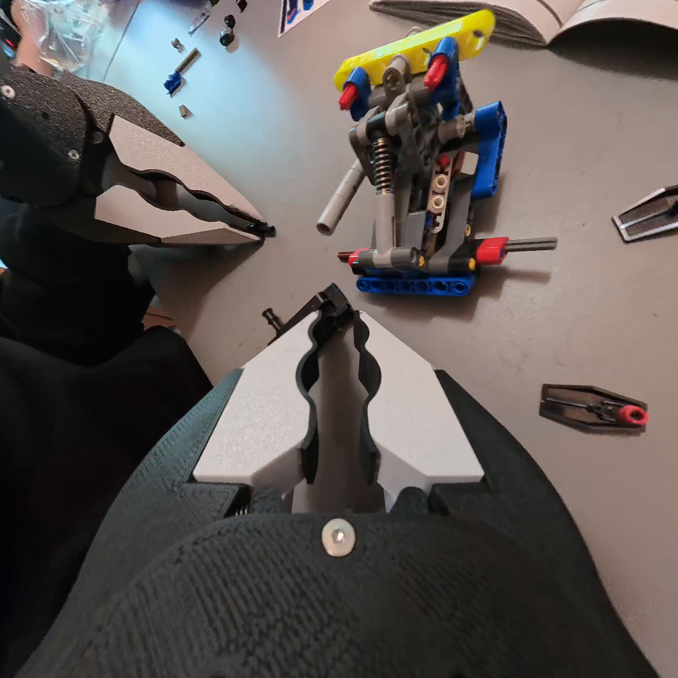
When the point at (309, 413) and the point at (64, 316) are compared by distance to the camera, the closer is the point at (309, 413).
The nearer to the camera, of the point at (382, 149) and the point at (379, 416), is the point at (379, 416).
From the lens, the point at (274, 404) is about 8.1 centimetres away.
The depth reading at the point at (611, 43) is 11.9 centimetres.
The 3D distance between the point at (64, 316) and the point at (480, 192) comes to 35.8 centimetres.
